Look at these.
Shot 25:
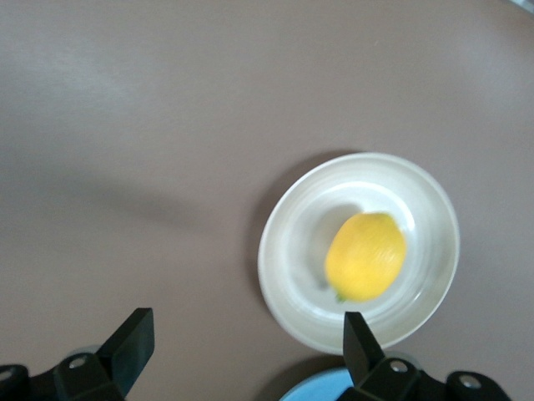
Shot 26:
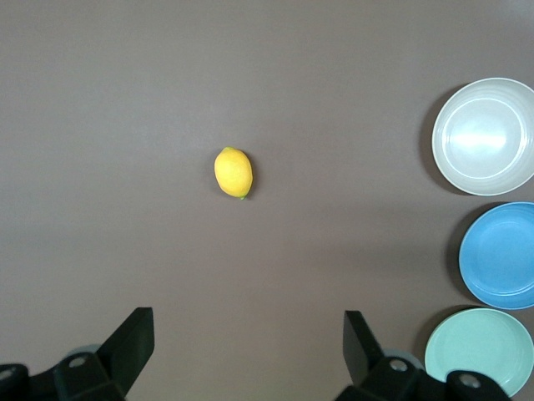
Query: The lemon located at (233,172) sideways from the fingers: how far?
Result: 2.0 in to the left.
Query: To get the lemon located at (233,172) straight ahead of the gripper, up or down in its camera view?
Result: Up.
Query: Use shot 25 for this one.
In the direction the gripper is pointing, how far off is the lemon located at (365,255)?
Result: Approximately 4.1 in.
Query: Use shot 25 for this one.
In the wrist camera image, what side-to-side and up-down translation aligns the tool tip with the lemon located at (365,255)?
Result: 3.5 in to the right / 0.4 in up.
